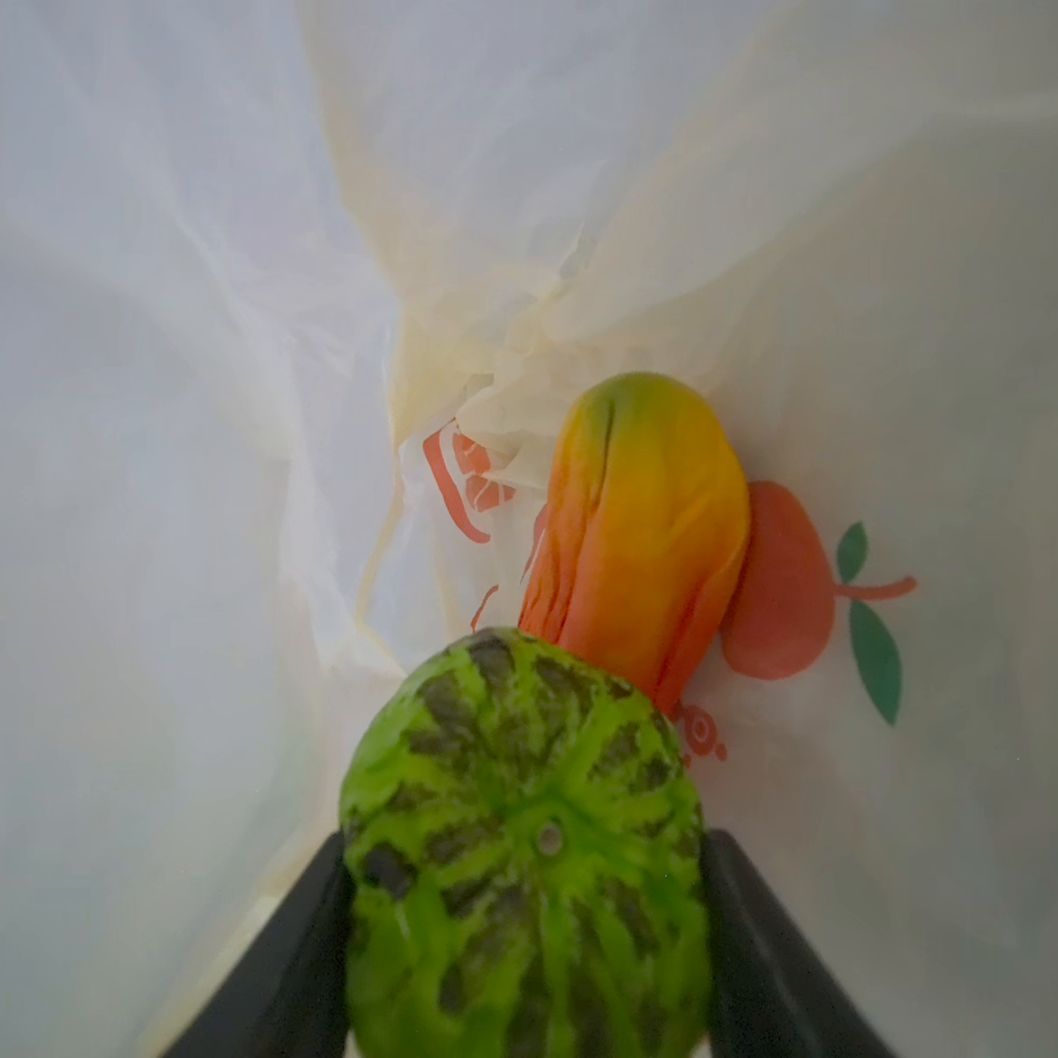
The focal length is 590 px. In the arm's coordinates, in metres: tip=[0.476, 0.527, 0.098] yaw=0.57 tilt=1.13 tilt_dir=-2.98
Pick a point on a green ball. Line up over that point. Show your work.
Green ball: at (523, 777)
Spot straight below the gripper: (829, 769)
Gap right in the picture ≈ 0.010 m, ignoring height (the point only appears left of the landing spot because of the viewpoint)
Gap up in the picture ≈ 0.021 m
Picture right, in the arm's axes = (cos(yaw), sin(yaw)) = (cos(0.57), sin(0.57)) = (0.842, 0.540)
Picture up, in the arm's axes = (-sin(yaw), cos(yaw)) = (-0.540, 0.842)
Move = gap right * picture right + gap up * picture up = 0.010 * (0.842, 0.540) + 0.021 * (-0.540, 0.842) = (-0.003, 0.023) m
Goal = tip + move = (0.476, 0.527) + (-0.003, 0.023) = (0.473, 0.550) m
Length of the move = sqrt((-0.003)^2 + 0.023^2) = 0.023 m
Lined up to begin with (within 0.02 m)? 0.023 >= 0.02, so no
